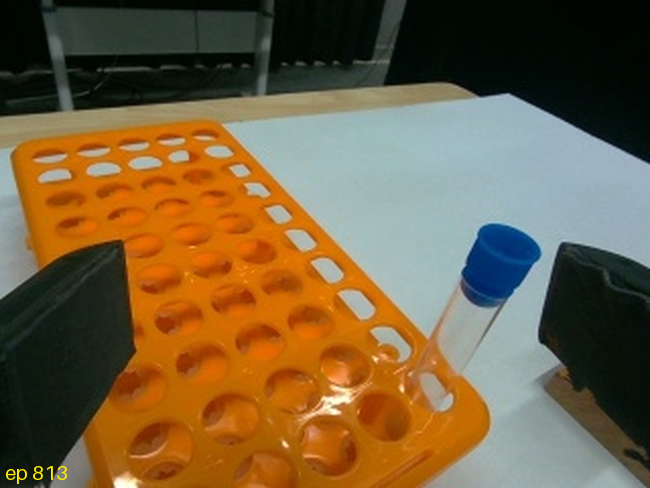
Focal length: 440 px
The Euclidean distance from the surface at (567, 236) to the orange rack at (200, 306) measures three hundred five millimetres.
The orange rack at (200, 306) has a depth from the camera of one hundred sixty-nine millimetres.
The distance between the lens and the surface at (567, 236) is three hundred fifty-seven millimetres.
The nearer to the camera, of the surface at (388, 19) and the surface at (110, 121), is the surface at (110, 121).
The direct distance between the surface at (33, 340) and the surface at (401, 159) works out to three hundred seventy-eight millimetres.
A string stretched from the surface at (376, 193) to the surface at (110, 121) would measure two hundred sixty millimetres.
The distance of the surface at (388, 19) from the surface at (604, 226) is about two thousand five hundred eighty-one millimetres.
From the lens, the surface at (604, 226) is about three hundred eighty millimetres away.
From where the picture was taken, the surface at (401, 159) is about four hundred eight millimetres away.
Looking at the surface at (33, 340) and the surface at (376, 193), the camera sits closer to the surface at (33, 340).
